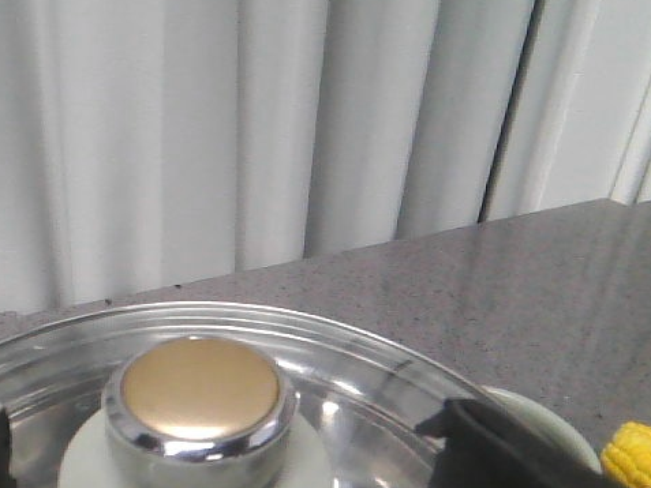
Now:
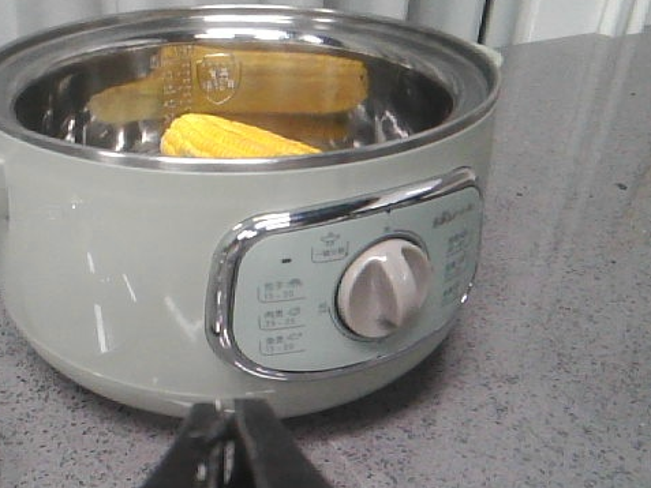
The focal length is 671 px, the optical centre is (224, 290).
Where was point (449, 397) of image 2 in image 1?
out of view
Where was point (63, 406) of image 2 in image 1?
out of view
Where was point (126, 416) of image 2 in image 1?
out of view
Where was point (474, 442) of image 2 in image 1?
out of view
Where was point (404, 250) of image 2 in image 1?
out of view
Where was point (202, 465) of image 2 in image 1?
on the gripper
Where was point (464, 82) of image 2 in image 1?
out of view
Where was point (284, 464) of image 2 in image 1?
on the gripper
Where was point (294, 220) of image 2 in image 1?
out of view
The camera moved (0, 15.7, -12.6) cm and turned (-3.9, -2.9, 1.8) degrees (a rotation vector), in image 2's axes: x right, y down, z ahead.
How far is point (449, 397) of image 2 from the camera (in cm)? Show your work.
Same point in image 1: out of view, so can't triangulate
Depth ≈ 34.3 cm
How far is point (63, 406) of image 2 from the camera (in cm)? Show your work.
Same point in image 1: out of view, so can't triangulate
Depth ≈ 33.7 cm
